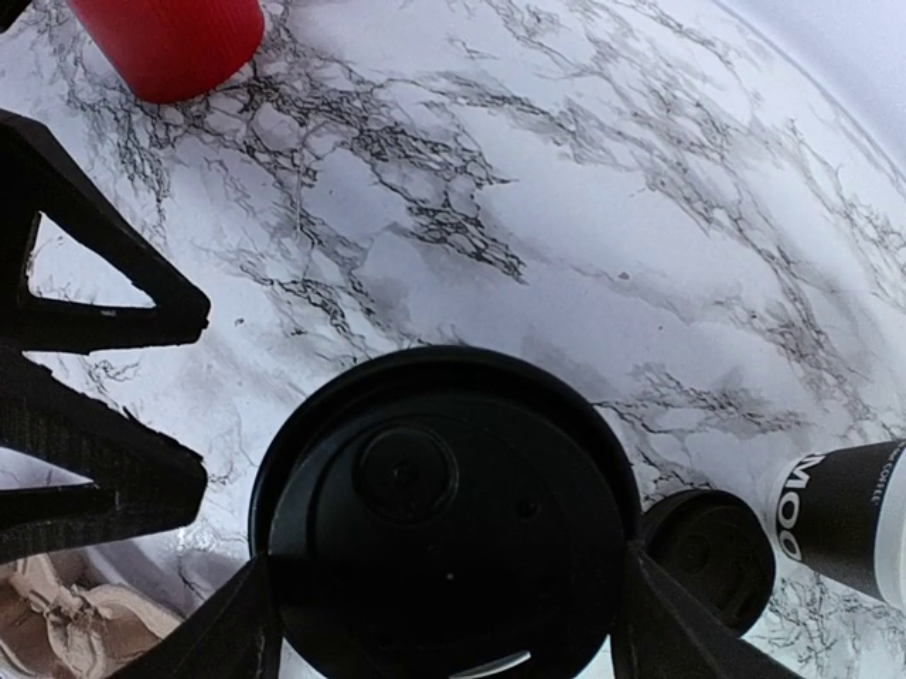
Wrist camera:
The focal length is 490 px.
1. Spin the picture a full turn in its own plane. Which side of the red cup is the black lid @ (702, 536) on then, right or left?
Right
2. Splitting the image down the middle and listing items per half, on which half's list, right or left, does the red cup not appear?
Right
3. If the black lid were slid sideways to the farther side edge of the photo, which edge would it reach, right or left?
Left
